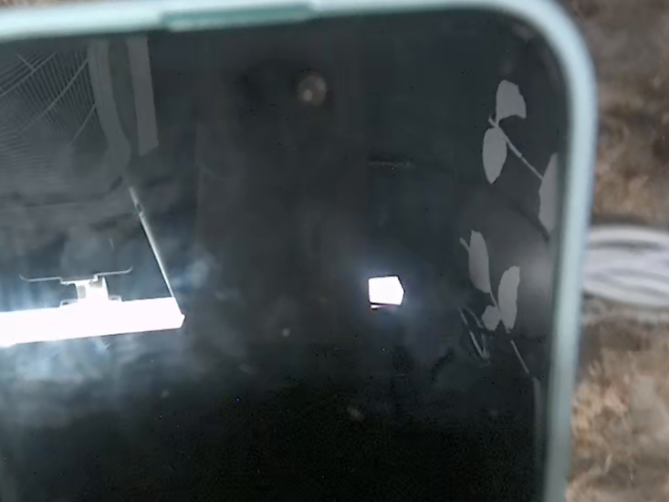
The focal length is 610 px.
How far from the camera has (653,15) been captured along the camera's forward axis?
247 mm

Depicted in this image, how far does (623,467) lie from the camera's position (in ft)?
0.714

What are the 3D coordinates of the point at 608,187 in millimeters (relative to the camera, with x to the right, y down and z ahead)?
(97, -20, 236)

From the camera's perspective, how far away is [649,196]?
234 mm

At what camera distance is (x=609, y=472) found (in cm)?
21.8

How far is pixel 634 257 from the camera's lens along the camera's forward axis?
22.5 centimetres

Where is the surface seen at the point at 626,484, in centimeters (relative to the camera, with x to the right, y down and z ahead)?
(9.8, 7.5, 21.7)

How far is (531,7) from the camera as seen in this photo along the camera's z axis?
0.073 metres

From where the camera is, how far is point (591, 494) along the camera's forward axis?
217mm

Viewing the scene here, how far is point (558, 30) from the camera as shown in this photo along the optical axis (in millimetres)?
74
